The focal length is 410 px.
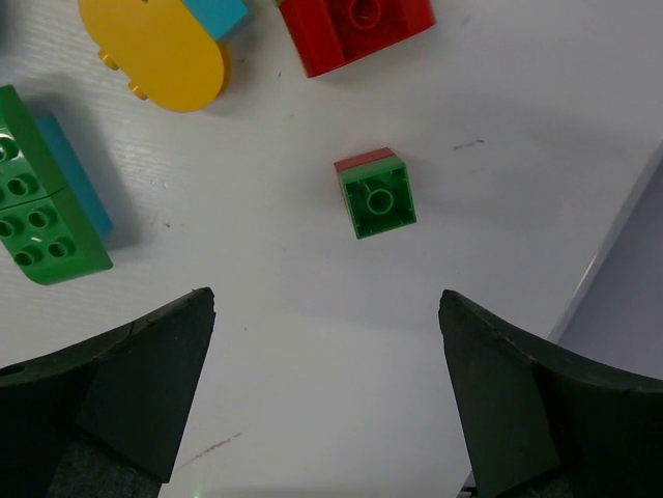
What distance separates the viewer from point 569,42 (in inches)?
8.50

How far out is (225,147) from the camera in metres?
0.22

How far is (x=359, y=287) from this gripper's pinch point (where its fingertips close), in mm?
120

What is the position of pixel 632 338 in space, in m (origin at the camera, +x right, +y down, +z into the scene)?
(0.210, 0.066, 0.288)

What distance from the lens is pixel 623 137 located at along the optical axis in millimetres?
244

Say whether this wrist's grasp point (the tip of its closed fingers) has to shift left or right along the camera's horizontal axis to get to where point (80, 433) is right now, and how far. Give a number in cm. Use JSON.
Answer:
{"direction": "left", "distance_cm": 4.2}

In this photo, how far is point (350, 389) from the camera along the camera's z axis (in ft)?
1.00

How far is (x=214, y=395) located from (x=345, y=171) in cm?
19.2

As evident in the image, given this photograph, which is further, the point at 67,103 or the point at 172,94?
the point at 67,103

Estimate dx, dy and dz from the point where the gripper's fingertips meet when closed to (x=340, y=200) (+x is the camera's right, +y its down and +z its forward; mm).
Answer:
(6, -45, 90)

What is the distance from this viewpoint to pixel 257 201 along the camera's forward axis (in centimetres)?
23.3

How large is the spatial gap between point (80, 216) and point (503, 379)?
0.20 metres

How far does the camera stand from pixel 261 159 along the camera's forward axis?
223 mm

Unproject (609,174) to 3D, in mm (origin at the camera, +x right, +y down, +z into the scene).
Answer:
(171, -45, 254)

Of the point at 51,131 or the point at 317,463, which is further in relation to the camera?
the point at 317,463

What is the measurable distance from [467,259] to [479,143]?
0.250ft

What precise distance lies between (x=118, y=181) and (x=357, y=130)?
5.22 inches

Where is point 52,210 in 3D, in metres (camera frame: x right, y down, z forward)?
(-0.131, -0.017, 0.183)

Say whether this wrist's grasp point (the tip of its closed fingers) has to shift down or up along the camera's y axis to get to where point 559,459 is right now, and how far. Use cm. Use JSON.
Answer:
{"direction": "down", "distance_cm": 1.7}

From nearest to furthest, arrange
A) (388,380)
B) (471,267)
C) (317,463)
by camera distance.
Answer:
(471,267) → (388,380) → (317,463)

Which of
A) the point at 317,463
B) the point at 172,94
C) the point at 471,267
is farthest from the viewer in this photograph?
the point at 317,463

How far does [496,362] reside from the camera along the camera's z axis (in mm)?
93

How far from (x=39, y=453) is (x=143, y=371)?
0.03 meters

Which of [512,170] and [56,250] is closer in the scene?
[56,250]

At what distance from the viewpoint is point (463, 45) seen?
210 mm

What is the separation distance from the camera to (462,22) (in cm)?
20.5

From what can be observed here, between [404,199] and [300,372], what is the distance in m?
0.16
